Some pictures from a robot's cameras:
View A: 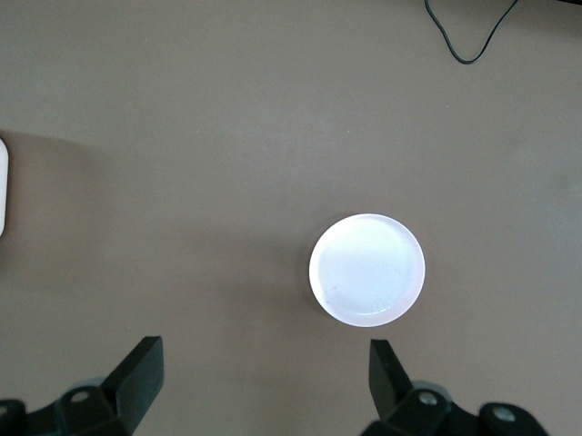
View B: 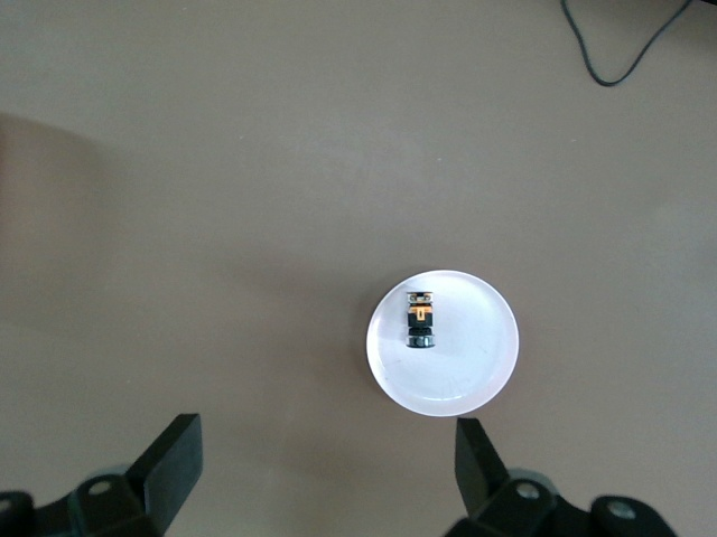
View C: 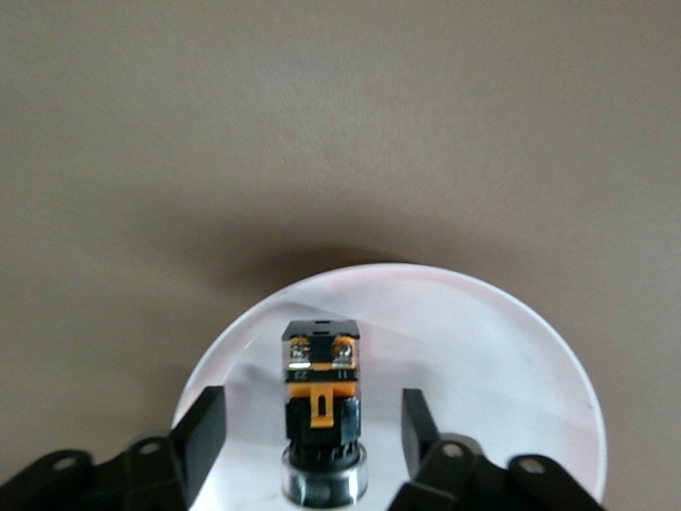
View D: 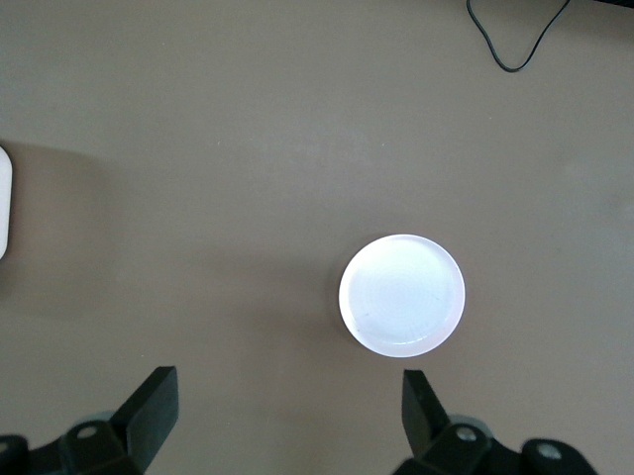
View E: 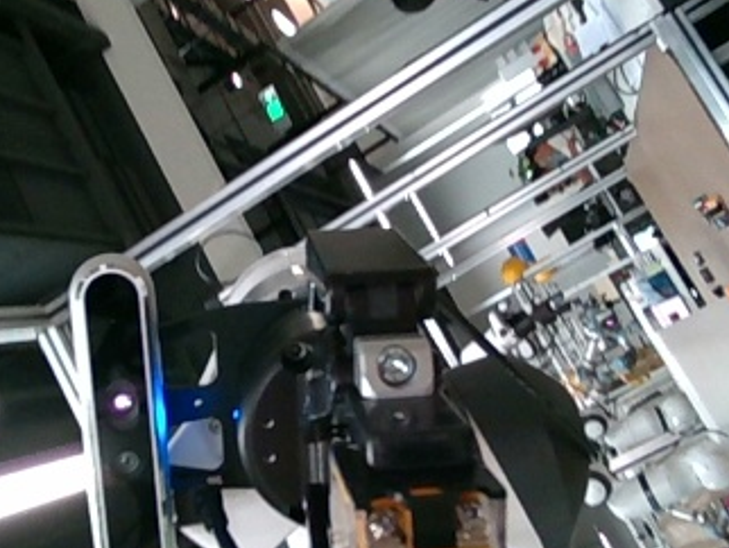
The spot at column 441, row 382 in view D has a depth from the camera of 59 cm.
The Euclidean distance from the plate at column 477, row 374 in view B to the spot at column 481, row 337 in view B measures 5 cm.
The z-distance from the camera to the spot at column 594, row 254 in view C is 18 cm.
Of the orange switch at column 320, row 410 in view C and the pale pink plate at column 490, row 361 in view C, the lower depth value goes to the orange switch.
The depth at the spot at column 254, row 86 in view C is 17 cm.
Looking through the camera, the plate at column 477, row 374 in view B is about 55 cm away.
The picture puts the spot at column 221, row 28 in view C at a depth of 16 cm.
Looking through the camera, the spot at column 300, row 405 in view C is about 15 cm away.
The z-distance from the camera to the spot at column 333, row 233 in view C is 18 cm.
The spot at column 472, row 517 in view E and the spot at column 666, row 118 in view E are 236 cm apart.
